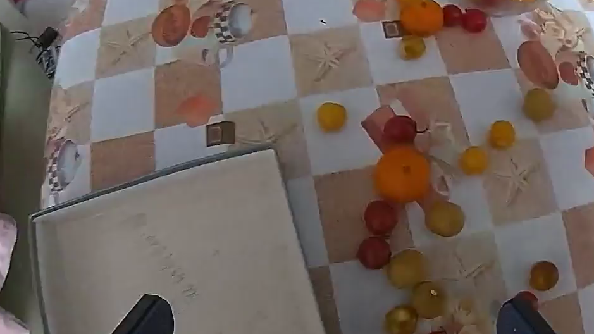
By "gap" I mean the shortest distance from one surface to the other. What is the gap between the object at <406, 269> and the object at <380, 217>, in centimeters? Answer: 1.6 cm.
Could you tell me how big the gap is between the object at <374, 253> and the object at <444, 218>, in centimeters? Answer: 3.1 cm.
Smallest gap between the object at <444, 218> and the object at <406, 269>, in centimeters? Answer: 1.9 cm.
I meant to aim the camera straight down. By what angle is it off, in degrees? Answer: 18 degrees.
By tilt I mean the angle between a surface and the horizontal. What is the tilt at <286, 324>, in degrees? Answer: 2 degrees.
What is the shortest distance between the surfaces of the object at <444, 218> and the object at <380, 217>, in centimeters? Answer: 2.0 cm.
